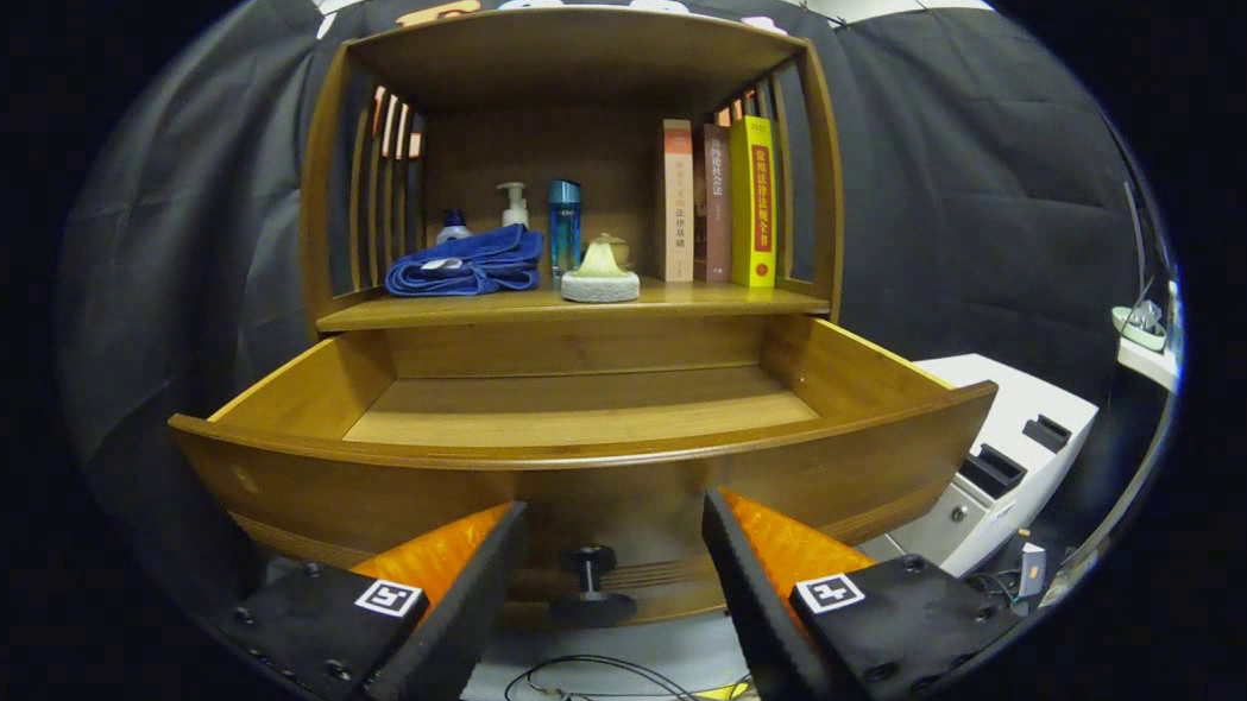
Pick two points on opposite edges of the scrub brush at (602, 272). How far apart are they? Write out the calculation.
Real size ≈ 6.4 cm
Opposite edges: (567, 272), (634, 272)
Size in the image = 634 − 567 = 67 px
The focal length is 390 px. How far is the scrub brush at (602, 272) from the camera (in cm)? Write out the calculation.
Distance from the camera = focal length × real size ÷ size in the image = 390 × 6.4 ÷ 67 = 37.3 cm
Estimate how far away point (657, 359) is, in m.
0.500
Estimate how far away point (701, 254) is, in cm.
55.5
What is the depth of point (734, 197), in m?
0.506
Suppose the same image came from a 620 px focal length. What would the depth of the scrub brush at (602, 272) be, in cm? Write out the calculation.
Distance from the camera = focal length × real size ÷ size in the image = 620 × 6.4 ÷ 67 = 59.2 cm
